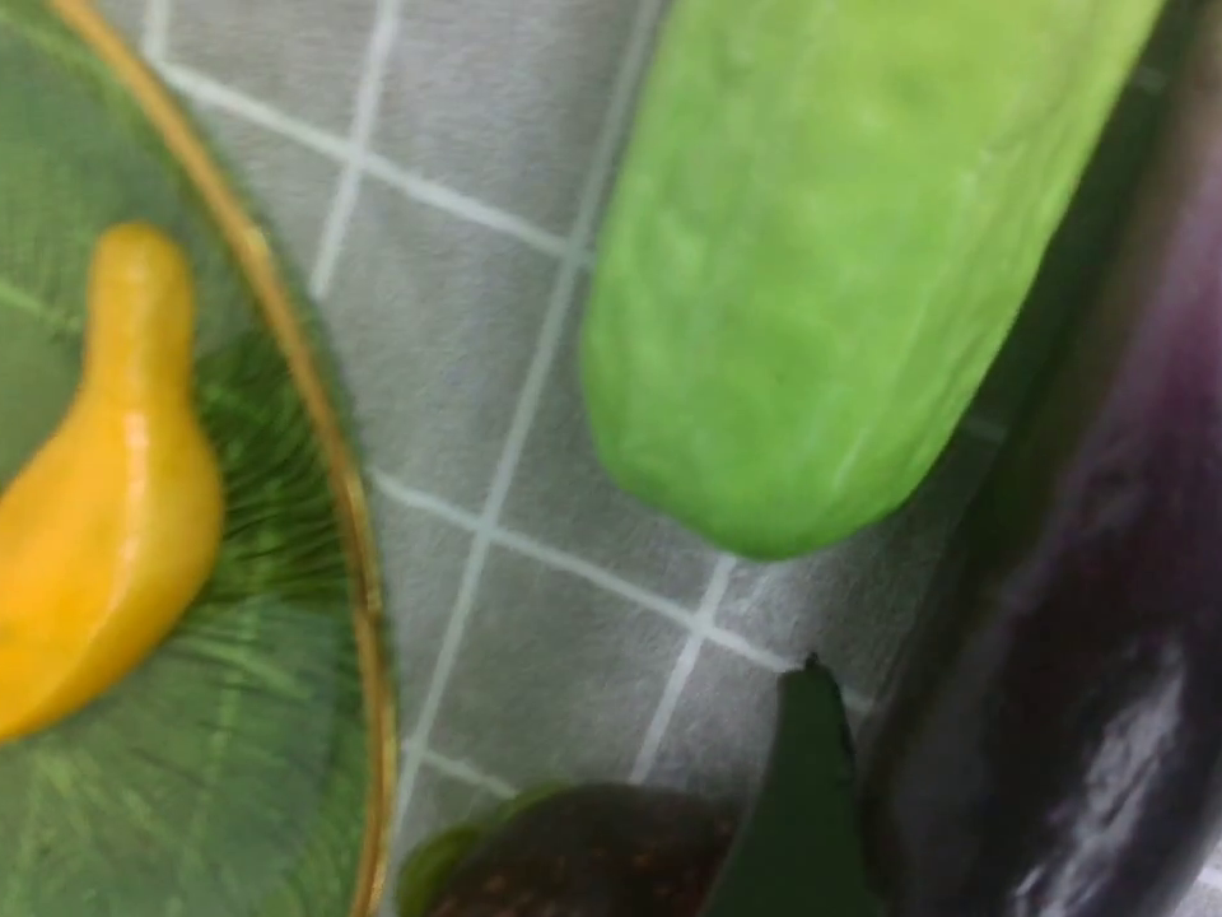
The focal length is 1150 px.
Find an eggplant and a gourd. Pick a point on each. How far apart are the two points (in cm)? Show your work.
Eggplant: pixel (1166, 510), depth ~ 12.6 cm
Gourd: pixel (835, 282), depth ~ 11.9 cm
Gap across the image ~ 4.4 cm
Depth gap = 12.6 - 11.9 = 0.7 cm
Total distance = sqrt(gap across the image**2 + depth gap**2) = sqrt(4.4**2 + 0.7**2) = 4.5 cm
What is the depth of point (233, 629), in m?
0.216
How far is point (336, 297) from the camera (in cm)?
18.9
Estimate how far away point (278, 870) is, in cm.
23.3
